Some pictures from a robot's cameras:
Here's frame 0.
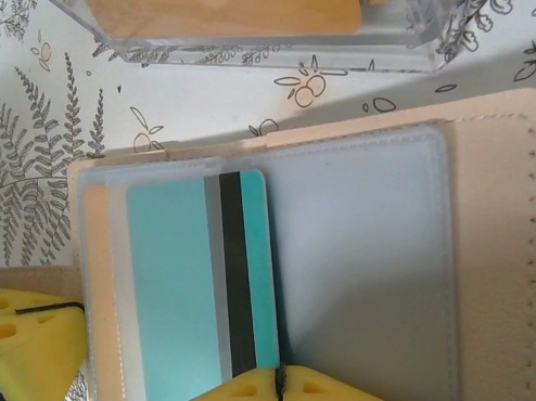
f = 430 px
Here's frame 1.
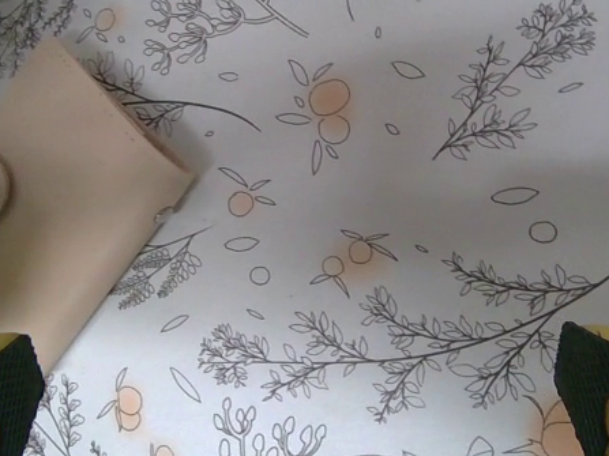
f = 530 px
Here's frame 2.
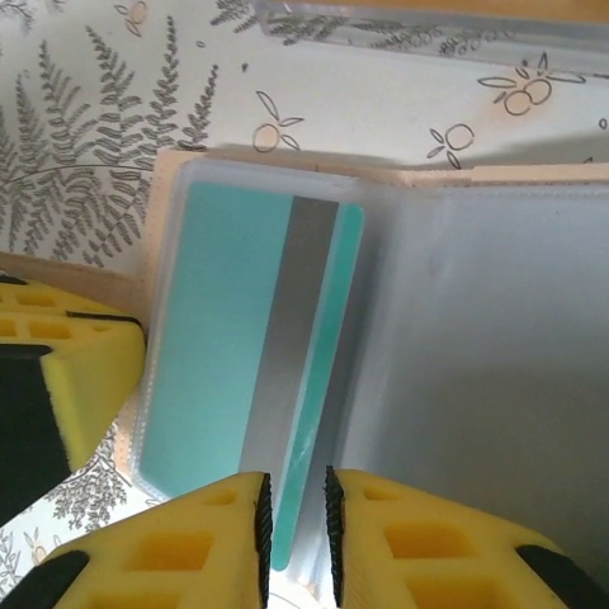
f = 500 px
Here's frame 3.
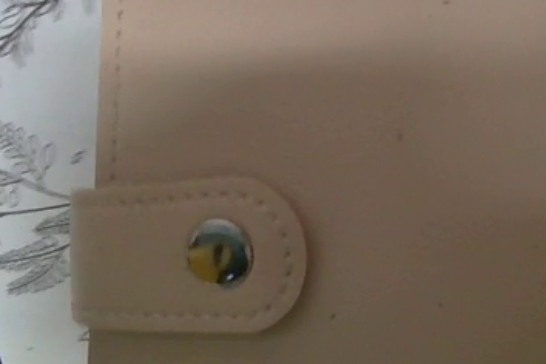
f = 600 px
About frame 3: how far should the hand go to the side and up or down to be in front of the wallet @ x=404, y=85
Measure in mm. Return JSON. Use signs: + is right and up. {"right_mm": 16, "up_mm": 39}
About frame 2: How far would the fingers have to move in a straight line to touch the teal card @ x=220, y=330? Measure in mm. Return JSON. {"result_mm": 48}
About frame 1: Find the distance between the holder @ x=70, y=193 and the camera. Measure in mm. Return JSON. {"result_mm": 171}
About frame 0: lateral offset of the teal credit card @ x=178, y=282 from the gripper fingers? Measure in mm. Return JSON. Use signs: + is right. {"right_mm": -26}
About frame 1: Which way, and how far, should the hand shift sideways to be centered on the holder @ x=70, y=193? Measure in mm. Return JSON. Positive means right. {"right_mm": -72}
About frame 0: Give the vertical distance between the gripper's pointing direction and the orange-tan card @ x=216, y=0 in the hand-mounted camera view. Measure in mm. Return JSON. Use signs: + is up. {"up_mm": 78}
